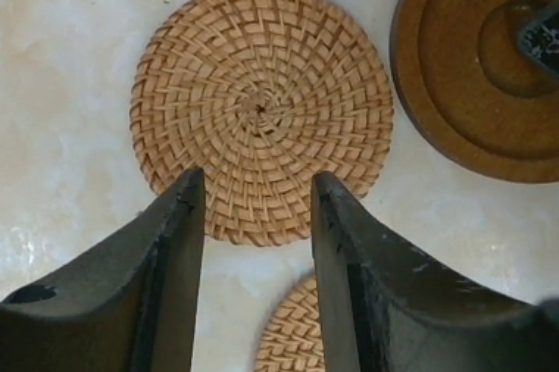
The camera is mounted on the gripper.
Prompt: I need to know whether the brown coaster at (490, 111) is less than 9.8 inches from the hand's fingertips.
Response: Yes

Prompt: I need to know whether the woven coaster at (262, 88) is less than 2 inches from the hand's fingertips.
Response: No

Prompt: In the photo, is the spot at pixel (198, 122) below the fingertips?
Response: No

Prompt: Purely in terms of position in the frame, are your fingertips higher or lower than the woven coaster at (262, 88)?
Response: Lower

